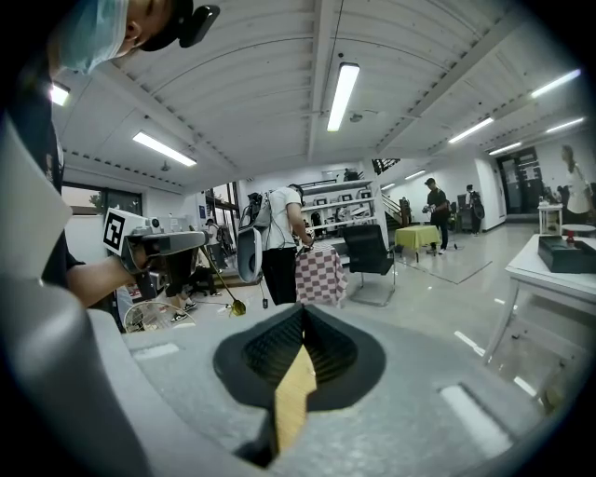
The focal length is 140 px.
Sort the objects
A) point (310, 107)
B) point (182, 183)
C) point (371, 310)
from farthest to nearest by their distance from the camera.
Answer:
point (182, 183), point (310, 107), point (371, 310)

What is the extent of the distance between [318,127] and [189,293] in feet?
15.08

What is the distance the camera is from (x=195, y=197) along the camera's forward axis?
4228 mm

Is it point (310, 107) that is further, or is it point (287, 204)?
point (310, 107)

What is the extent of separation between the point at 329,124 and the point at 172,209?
453.9cm

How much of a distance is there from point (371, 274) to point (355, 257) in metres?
1.09

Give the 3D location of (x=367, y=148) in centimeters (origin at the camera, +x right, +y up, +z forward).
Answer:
(185.1, 243.9, 340.1)

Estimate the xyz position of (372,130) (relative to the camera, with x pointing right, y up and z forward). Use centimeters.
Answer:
(162.4, 240.7, 262.0)

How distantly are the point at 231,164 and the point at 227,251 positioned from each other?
286.7cm

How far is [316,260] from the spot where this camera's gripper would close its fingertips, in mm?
1488

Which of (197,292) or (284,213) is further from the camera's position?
(197,292)

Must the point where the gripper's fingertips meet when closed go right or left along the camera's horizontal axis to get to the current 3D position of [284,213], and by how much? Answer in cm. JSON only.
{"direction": "left", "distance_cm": 14.5}

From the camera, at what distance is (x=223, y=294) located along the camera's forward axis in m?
2.59

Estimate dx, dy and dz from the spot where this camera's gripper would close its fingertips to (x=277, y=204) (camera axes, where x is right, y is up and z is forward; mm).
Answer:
(-203, 328, 1129)

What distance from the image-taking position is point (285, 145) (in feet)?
9.65

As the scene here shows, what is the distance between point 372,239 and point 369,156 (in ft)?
10.47

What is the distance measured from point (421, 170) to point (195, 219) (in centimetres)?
818.4

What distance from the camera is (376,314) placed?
4.470ft

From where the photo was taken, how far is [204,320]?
5.611 feet

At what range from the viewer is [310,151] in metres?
3.00

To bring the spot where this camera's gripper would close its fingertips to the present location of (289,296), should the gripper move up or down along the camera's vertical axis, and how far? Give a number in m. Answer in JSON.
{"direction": "down", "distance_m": 0.533}

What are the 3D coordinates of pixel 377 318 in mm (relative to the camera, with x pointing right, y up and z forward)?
(827, -903, 1300)

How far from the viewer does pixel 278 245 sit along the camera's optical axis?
3.954 feet

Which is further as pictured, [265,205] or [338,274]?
[338,274]

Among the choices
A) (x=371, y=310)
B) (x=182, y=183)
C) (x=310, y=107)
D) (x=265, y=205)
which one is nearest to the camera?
(x=265, y=205)

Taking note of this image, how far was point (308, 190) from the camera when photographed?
9.938 ft

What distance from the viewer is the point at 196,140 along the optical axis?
72.94 inches
